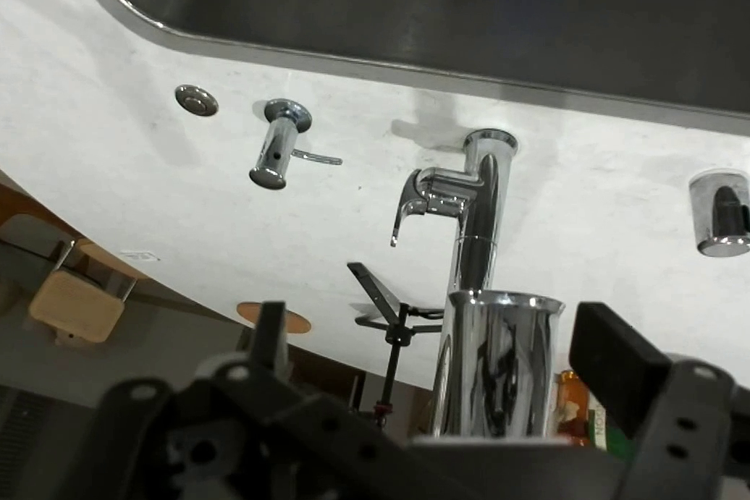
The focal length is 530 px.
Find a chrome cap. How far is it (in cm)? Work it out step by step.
Position in the image: (722, 214)
Edge pixels: (717, 170), (726, 257)
Size in pixels = sqrt((726 - 717)^2 + (257 - 170)^2) = 87 px
Real size ≈ 7.8 cm
Depth = focal length * real size / size in pixels = 530 * 7.8 / 87 = 47.5 cm
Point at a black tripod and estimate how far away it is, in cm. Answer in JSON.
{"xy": [397, 333], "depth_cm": 101.7}
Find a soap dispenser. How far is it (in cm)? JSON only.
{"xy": [279, 147], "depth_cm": 51.5}
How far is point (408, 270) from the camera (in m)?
0.855
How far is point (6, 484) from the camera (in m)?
5.696
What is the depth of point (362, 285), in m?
0.963
